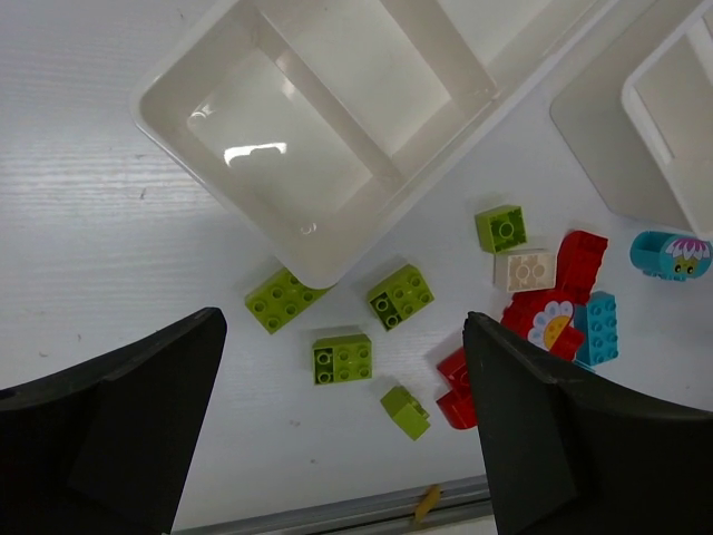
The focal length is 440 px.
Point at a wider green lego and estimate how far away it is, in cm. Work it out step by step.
Position in the image: (279, 301)
Opposite edges: (271, 278), (299, 313)
Size in pixels = √((299 - 271)² + (313 - 278)²) = 45 px
True size ≈ 3.2 cm
Distance = focal length × true size / size in pixels = 440 × 3.2 / 45 = 31.3 cm
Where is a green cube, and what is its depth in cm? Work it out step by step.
Position in the image: (501, 225)
Opposite edges: (478, 234), (524, 224)
Size in pixels = √((524 - 478)² + (234 - 224)²) = 47 px
True size ≈ 3.8 cm
Distance = focal length × true size / size in pixels = 440 × 3.8 / 47 = 35.6 cm
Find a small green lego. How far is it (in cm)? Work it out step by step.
Position in the image: (402, 294)
Opposite edges: (376, 312), (424, 280)
Size in pixels = √((424 - 376)² + (312 - 280)²) = 58 px
True size ≈ 4.5 cm
Distance = focal length × true size / size in pixels = 440 × 4.5 / 58 = 34.1 cm
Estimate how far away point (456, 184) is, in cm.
35.5
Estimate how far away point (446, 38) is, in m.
0.284
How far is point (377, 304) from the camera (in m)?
0.335
